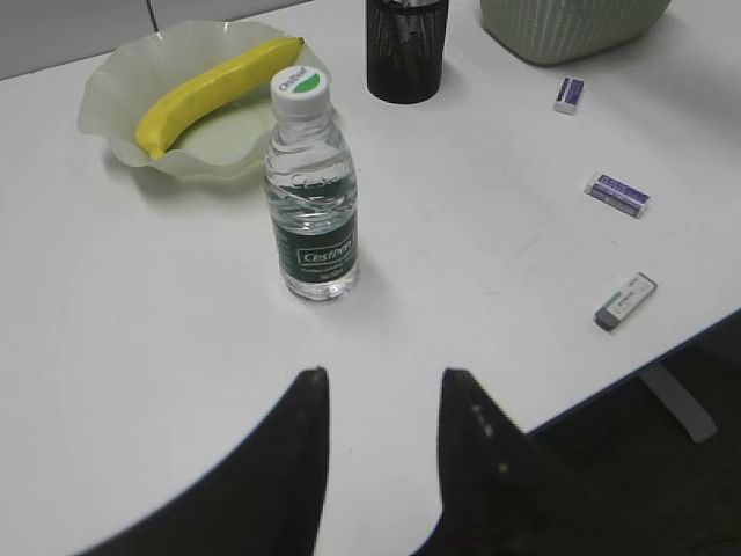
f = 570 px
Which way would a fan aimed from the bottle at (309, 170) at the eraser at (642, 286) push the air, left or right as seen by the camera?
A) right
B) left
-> A
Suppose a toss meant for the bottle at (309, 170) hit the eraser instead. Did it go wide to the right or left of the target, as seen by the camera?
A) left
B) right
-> B
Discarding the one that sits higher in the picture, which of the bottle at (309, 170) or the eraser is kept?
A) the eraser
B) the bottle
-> A
